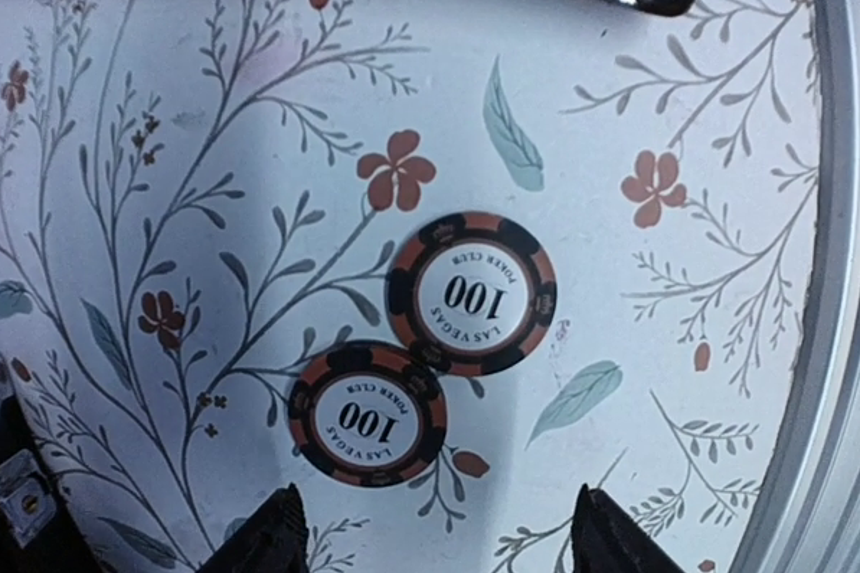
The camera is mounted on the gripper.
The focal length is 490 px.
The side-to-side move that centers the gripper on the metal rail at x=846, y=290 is 5.0 in to the right.
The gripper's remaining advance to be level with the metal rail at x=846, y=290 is 1.6 in.
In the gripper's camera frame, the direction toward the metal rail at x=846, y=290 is up.
